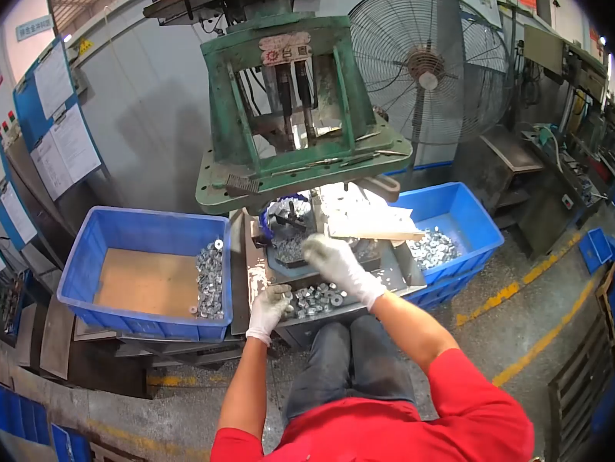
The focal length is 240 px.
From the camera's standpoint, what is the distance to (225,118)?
12.47 inches

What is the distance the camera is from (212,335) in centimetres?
61.7

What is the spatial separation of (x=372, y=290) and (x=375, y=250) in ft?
0.604

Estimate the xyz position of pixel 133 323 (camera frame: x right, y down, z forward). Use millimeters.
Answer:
(-503, 270, 510)

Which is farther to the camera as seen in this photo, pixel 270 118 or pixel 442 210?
pixel 442 210

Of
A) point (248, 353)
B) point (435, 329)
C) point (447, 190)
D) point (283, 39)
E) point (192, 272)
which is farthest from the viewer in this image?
point (447, 190)

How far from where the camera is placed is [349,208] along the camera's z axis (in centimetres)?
64.6

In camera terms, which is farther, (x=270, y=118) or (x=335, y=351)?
(x=335, y=351)

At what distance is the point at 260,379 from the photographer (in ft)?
1.324

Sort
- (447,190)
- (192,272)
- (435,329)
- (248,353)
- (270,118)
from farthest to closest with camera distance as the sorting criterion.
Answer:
(447,190), (192,272), (270,118), (248,353), (435,329)

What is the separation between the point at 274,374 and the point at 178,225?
2.913 feet

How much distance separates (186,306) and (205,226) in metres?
0.281

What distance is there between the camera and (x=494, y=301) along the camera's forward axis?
3.550ft

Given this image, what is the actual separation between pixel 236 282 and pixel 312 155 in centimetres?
40.0

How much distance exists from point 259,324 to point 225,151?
0.343 m

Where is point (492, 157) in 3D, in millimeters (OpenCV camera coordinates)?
(1039, -410, 973)

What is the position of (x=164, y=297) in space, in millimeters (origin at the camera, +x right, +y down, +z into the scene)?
(-485, 226, 676)

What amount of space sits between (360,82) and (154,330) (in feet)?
2.598

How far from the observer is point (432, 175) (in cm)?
169.0

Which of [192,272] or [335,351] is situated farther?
[192,272]

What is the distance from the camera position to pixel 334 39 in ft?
0.849

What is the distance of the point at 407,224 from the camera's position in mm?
637

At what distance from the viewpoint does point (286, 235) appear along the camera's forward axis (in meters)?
0.610
